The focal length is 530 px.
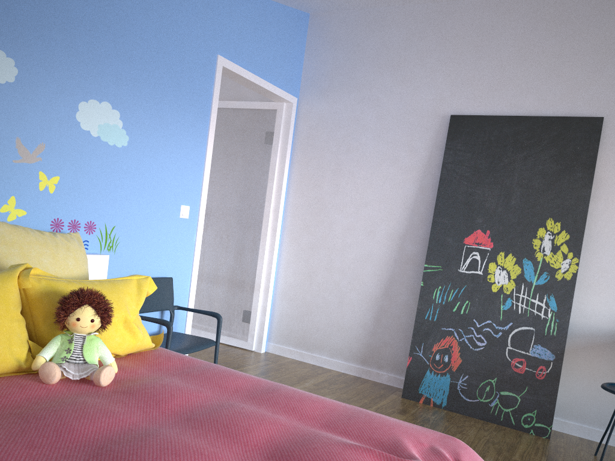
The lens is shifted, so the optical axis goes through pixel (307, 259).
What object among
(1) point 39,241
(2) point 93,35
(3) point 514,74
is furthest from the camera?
(3) point 514,74

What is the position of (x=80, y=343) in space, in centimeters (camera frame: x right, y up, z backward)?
(-80, -29, -187)

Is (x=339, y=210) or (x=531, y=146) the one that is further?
(x=339, y=210)

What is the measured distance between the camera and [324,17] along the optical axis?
4289mm

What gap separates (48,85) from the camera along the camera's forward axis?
8.14 ft

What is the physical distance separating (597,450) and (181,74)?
330 cm

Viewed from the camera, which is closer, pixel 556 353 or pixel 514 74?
pixel 556 353

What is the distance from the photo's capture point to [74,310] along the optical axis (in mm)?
1851

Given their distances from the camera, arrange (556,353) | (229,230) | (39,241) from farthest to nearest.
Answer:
1. (229,230)
2. (556,353)
3. (39,241)

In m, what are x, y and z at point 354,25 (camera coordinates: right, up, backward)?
(0.37, 1.83, -4.16)

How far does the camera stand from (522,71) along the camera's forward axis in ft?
11.7

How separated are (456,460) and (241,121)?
351 cm

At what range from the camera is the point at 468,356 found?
3.53 metres

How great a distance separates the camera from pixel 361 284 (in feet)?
13.5

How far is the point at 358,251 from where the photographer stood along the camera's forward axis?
13.5ft

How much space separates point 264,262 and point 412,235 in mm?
1253

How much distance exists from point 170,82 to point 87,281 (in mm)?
1506

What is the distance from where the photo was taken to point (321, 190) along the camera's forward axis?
429 centimetres

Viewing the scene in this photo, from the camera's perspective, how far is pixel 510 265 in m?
3.47

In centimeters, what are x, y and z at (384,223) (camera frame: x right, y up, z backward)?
(58, 27, -403)

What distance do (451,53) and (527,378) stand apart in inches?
90.3

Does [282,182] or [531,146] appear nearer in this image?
[531,146]

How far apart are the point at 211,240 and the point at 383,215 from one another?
1.55 meters
